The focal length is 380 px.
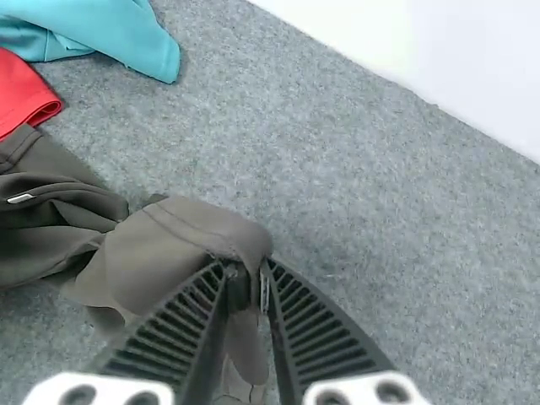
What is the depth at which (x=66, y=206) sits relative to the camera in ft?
0.91

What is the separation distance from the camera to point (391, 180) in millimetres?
437

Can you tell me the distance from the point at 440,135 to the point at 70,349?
1.493 feet

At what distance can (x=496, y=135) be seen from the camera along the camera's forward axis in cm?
49.6

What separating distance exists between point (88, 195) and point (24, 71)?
168 mm

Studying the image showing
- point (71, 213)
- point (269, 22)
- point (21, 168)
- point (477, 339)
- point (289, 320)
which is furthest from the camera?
point (269, 22)

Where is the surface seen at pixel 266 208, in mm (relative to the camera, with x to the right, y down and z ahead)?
(-15, 6, 385)

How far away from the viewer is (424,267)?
0.41m

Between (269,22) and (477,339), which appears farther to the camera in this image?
(269,22)

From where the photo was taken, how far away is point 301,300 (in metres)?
0.11

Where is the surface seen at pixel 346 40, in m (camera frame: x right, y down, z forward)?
(0.080, -0.200, 0.468)

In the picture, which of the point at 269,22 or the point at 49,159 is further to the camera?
the point at 269,22

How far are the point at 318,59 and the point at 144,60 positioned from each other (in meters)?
0.21

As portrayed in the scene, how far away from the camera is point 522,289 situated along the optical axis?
0.44m

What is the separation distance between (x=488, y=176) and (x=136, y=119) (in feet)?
1.37

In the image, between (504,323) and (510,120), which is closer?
(504,323)

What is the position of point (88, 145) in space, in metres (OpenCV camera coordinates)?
(-0.181, -0.054, 0.359)

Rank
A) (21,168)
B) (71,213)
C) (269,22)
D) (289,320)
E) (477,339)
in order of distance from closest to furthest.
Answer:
(289,320), (71,213), (21,168), (477,339), (269,22)

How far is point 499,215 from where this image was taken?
0.46m

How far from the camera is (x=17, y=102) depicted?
344 mm

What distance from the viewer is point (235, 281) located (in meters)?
0.12

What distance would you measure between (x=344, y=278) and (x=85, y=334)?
0.24 metres

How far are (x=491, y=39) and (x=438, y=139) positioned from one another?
0.12m
